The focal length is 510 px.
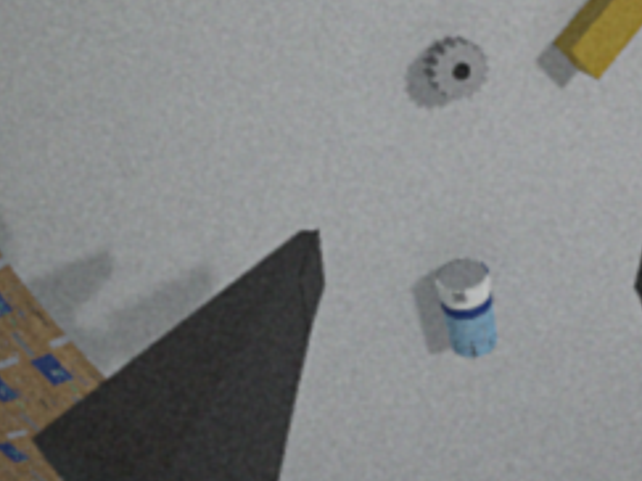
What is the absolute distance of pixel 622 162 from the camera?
291 mm

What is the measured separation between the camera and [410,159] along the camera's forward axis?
0.918 ft

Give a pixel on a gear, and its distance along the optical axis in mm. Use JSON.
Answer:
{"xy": [463, 75], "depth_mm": 243}

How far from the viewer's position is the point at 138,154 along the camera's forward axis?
26.8 centimetres

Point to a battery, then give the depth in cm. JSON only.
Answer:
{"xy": [468, 307], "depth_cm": 29.9}

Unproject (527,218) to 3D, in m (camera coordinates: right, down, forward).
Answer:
(0.131, -0.012, 0.307)

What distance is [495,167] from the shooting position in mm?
286

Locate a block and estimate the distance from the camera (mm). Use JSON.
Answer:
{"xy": [614, 14], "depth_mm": 217}

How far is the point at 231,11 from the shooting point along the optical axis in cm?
23.2

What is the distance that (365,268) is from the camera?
0.317 m

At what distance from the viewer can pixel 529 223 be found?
309 mm

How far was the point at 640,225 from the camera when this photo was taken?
32.0 cm

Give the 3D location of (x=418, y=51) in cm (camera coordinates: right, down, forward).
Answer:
(4.9, -9.7, 24.7)
